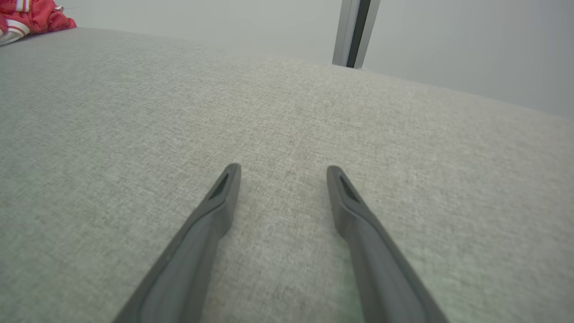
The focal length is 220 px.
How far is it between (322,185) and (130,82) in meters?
0.18

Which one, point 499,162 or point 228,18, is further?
point 228,18

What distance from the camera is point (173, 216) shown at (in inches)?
3.70

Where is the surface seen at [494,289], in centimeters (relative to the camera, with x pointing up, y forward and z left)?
(-4.9, 7.7, -7.8)

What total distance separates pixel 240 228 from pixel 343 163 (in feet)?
0.21

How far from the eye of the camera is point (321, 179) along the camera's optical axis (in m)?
0.11

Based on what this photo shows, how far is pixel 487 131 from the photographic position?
151 millimetres

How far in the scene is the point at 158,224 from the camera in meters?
0.09

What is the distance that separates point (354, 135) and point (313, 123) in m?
0.03

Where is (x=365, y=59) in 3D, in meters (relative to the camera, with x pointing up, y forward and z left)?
(0.223, 0.493, -0.180)

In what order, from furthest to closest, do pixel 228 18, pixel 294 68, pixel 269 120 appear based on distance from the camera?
1. pixel 228 18
2. pixel 294 68
3. pixel 269 120

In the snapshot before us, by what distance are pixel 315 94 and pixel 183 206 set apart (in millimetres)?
127

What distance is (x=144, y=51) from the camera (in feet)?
0.80

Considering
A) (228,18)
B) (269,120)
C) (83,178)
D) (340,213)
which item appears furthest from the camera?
(228,18)

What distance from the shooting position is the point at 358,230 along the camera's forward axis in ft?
0.24

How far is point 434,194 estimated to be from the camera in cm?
10.7

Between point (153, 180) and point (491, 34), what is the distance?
563 mm

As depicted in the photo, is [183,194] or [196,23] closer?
[183,194]

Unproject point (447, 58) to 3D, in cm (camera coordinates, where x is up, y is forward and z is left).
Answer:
(19.9, 42.9, -32.5)

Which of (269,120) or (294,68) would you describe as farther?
(294,68)

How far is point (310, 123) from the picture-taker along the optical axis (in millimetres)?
146

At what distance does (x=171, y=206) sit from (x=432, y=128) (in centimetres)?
16.6

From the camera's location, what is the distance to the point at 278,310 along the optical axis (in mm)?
72
